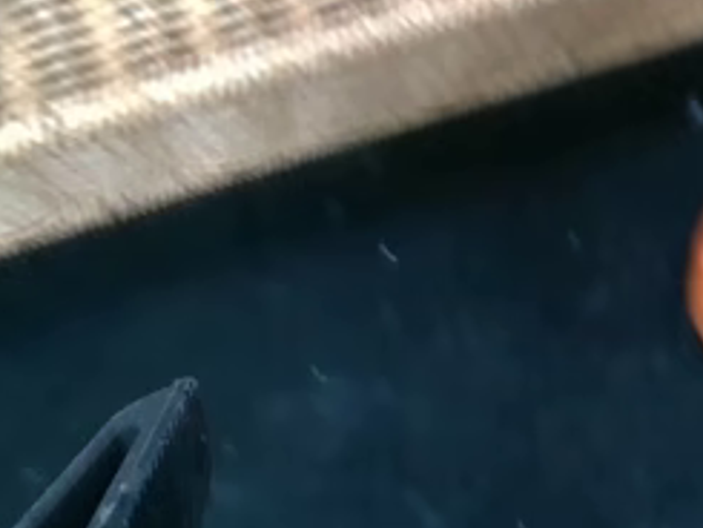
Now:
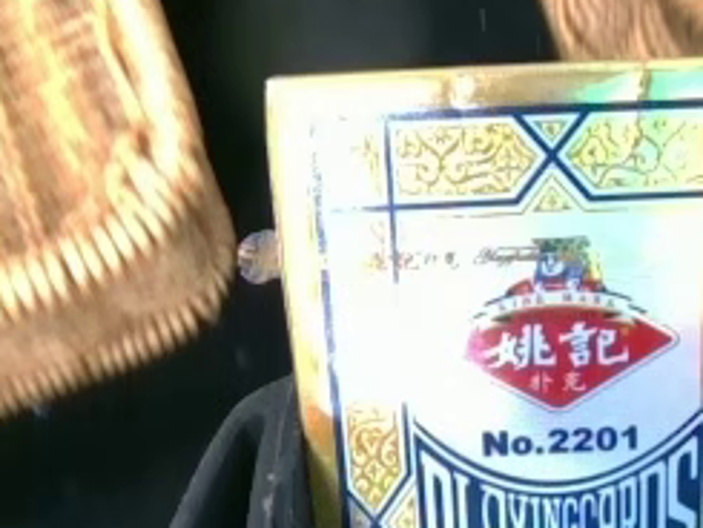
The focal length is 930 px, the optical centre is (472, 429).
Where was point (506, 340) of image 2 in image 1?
out of view
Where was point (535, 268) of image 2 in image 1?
out of view
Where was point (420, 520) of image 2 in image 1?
out of view
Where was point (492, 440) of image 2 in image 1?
out of view
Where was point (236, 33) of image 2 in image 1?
out of view
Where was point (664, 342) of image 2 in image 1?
out of view
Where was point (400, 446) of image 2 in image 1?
out of view
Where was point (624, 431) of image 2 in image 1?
out of view
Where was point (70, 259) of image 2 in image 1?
out of view
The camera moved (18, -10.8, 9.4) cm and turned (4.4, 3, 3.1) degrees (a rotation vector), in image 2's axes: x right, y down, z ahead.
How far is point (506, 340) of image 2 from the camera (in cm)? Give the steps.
In image 1: out of view, so can't triangulate
Estimated depth ≈ 10.0 cm
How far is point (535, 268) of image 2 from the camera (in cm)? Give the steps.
In image 1: out of view, so can't triangulate
Estimated depth ≈ 9.8 cm
